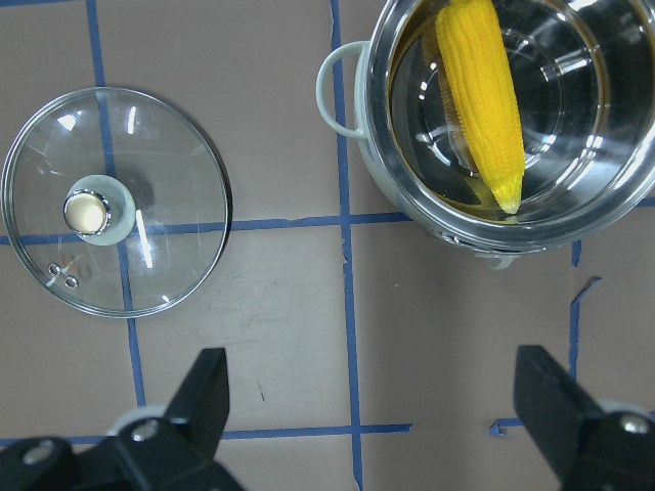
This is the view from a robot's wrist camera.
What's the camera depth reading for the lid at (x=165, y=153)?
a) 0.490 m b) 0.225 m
a
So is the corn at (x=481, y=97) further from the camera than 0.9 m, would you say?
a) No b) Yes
a
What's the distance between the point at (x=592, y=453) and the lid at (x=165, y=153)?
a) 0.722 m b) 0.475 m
b
